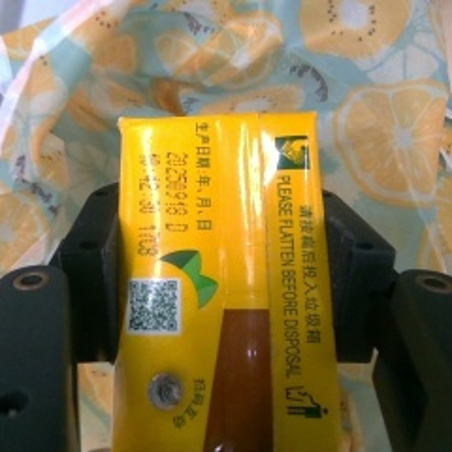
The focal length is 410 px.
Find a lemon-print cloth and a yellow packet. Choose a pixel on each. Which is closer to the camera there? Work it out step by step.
Lemon-print cloth: at (339, 59), depth ≈ 16.9 cm
Yellow packet: at (225, 387), depth ≈ 8.1 cm
Compare the depths: 8.1 < 16.9
Answer: yellow packet
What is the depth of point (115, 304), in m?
0.086
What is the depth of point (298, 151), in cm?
9.4
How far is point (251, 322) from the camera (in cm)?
8.4
